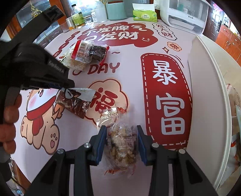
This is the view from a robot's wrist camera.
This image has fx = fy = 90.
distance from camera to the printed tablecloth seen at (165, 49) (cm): 19.8
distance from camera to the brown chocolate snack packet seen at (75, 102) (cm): 14.1
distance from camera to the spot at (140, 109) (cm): 13.8
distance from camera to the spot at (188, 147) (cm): 9.5
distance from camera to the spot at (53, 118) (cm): 14.8
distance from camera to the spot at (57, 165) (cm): 4.5
